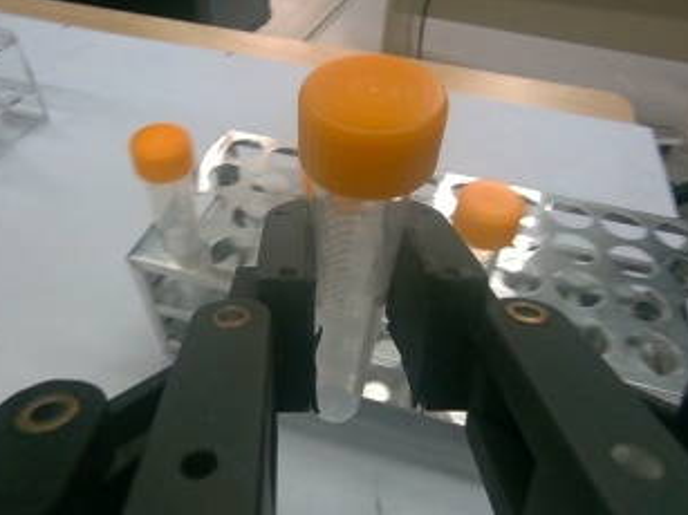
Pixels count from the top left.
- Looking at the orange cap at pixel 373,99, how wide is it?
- ~19 mm
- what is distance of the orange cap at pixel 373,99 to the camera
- ~62 mm
